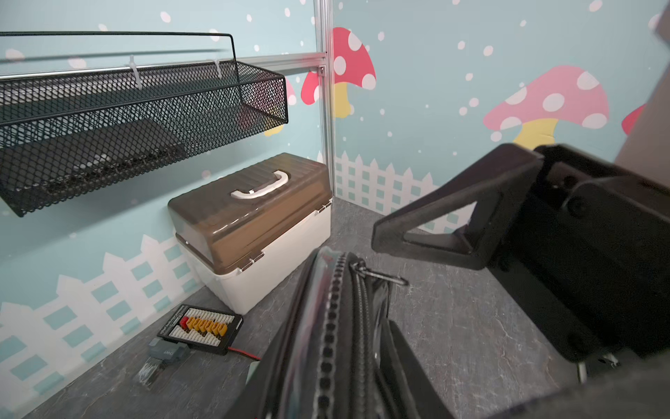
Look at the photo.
Operator: I want to know how far point column 99, row 283 is from point column 196, row 397. Measure in cm. Reply in plain English.
Robot: Roughly 26.8cm.
Operator: Give a pixel on a black board, and its distance along the optical axis in cm. Answer "none" if you can't see it.
Robot: column 203, row 328, 45.3cm
